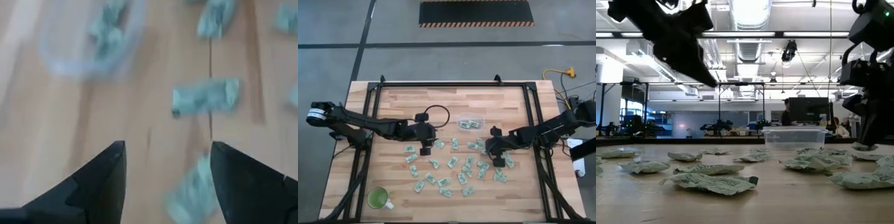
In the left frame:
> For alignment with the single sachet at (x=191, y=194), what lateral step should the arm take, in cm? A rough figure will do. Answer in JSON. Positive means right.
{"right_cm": 3}
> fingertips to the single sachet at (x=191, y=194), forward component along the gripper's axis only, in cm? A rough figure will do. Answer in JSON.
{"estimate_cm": 8}
